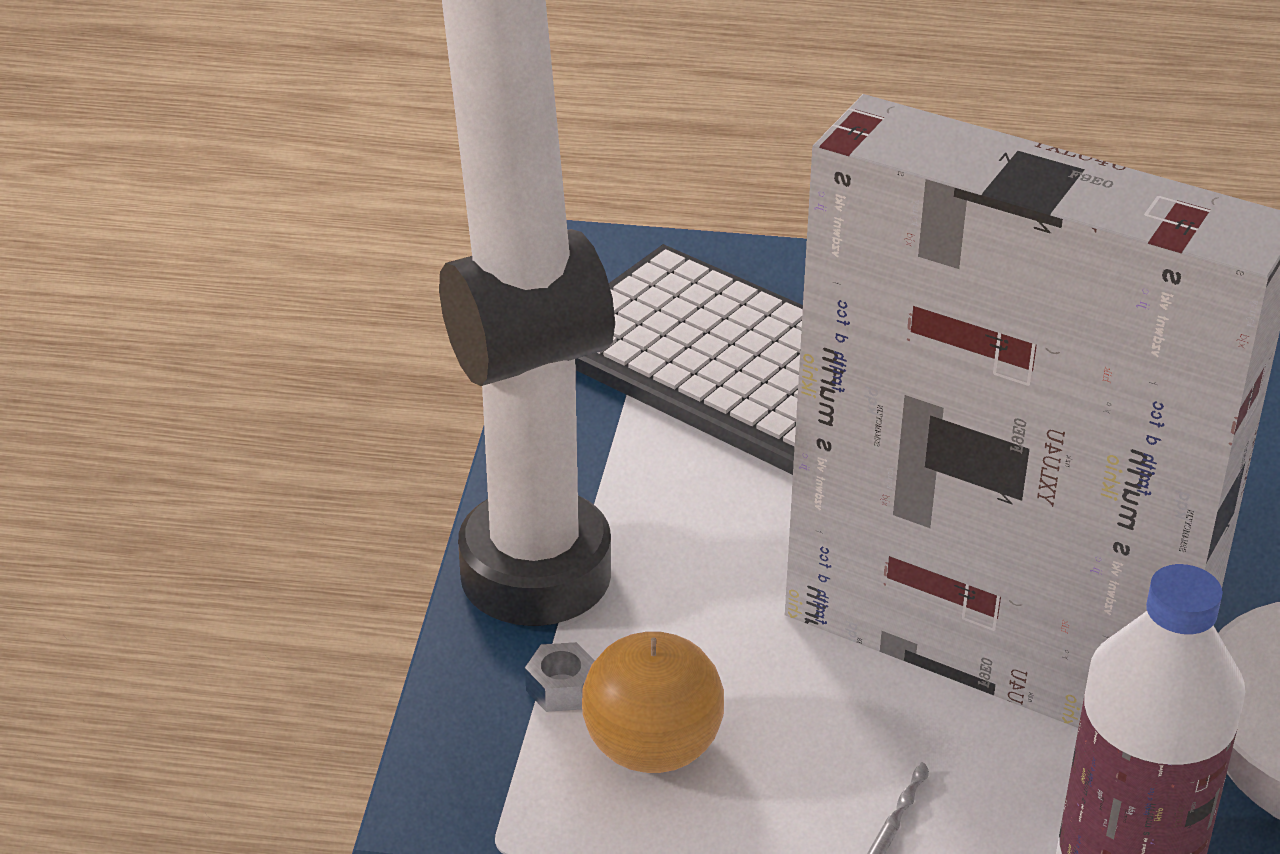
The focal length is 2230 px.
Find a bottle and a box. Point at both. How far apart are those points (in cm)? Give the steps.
Bottle: pixel (1155, 727), depth ≈ 95.4 cm
Box: pixel (1015, 396), depth ≈ 103.0 cm
Gap in the image plane ≈ 15.1 cm
Depth gap = 103.0 - 95.4 = 7.6 cm
Straight-line distance = √(gap in the image plane² + depth gap²) = √(15.1² + 7.6²) = 16.9 cm
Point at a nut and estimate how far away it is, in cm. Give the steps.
Pixel: (554, 665)
Edges: (558, 643), (562, 710)
Size in the image = √((562 - 558)² + (710 - 643)²) = 67 px
True size ≈ 3.6 cm
Distance = focal length · true size / size in the image = 2230 · 3.6 / 67 = 119.8 cm
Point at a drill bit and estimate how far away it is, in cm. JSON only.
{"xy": [896, 815], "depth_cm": 107.5}
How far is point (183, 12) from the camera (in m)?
3.036
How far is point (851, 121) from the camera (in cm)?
102.5
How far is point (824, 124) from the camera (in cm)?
281.0
